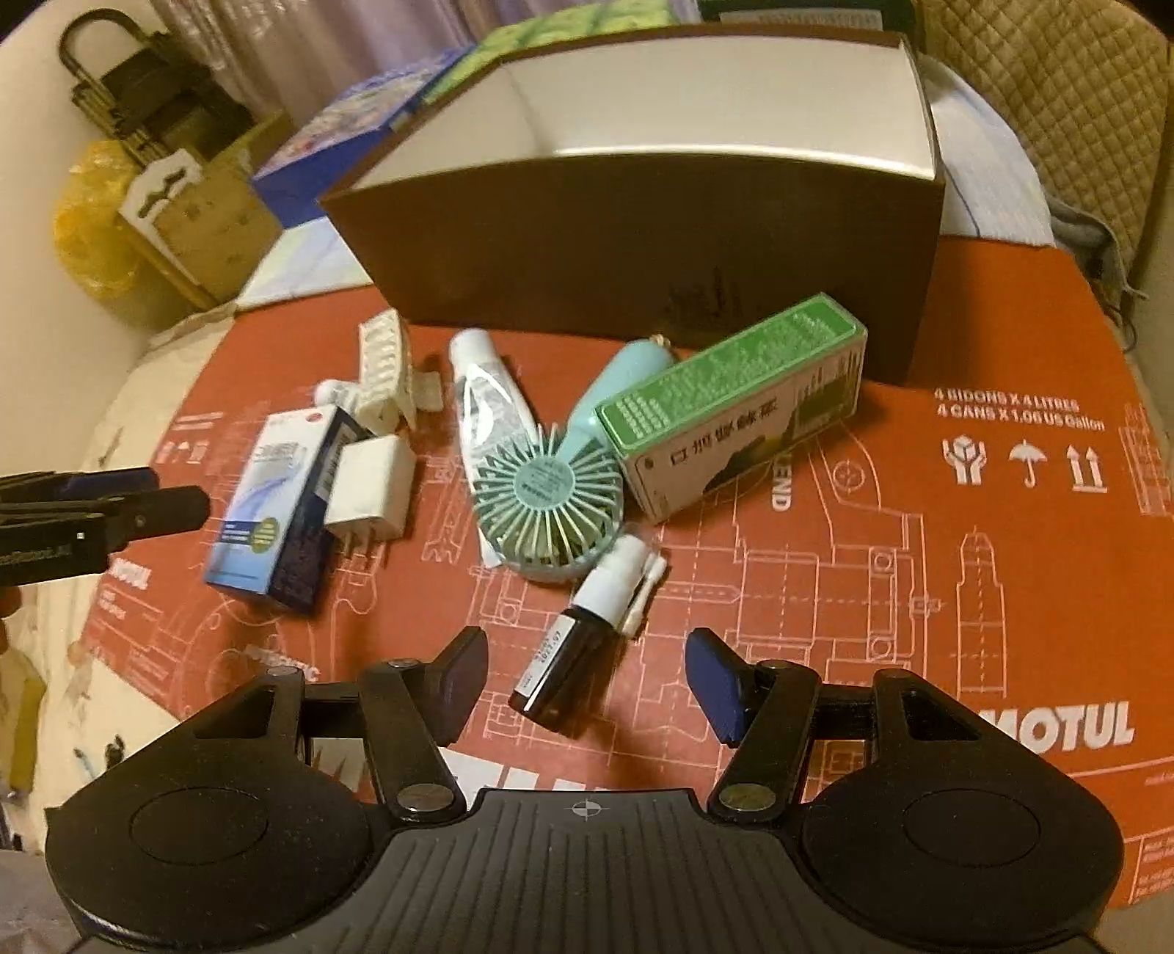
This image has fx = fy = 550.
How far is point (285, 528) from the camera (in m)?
0.254
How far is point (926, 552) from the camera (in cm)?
19.7
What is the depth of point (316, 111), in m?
1.311
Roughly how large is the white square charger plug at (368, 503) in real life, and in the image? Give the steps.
Physical span ≈ 6.0 cm
Edges: (361, 548), (379, 437)
Span in pixels = √((379 − 361)² + (548 − 437)²) = 112 px
